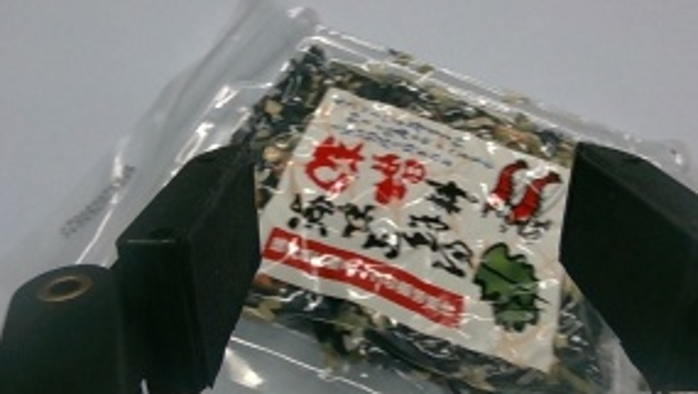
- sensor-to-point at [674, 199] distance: 81 mm.
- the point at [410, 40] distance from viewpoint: 295 mm.
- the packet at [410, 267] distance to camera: 199 mm.
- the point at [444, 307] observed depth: 191 mm.
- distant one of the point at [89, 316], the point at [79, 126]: The point at [79, 126].
